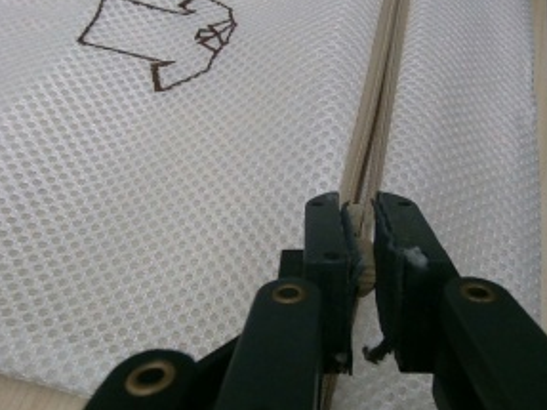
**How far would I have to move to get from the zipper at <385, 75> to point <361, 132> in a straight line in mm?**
34

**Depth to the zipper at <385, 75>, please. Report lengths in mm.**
177

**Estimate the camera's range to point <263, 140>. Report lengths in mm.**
168

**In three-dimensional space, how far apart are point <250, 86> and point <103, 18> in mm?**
76

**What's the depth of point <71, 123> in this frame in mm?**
170

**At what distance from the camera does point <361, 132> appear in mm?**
163

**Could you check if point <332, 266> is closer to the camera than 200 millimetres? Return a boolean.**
true

